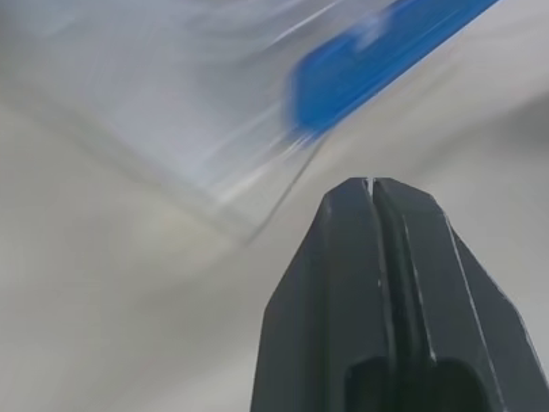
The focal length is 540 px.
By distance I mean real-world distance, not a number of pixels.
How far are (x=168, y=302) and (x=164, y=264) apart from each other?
12 millimetres

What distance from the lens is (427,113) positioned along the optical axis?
0.207 metres

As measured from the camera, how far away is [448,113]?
0.209m

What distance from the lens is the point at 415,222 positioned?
0.239ft

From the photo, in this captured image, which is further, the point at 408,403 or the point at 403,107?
the point at 403,107

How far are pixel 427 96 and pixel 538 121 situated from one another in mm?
50

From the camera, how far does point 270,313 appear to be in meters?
0.069

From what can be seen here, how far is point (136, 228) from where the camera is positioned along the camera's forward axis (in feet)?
0.554

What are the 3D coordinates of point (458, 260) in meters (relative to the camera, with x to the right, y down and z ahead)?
(0.024, 0.007, 0.068)

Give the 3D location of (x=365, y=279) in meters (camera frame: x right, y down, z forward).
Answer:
(0.011, 0.009, 0.067)

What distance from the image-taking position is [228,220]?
0.569 feet

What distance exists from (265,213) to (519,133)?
113mm

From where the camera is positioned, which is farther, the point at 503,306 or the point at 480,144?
the point at 480,144

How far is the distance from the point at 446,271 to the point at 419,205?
13 mm

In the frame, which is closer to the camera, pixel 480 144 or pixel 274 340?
pixel 274 340

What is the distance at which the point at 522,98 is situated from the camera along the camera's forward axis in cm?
21.9

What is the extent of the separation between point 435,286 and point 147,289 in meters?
0.112

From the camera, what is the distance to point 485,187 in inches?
7.59

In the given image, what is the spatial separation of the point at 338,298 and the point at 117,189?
12.4 centimetres

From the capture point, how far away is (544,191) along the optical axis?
0.641 feet

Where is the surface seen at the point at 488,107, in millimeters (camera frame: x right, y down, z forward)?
(89, -41, 213)
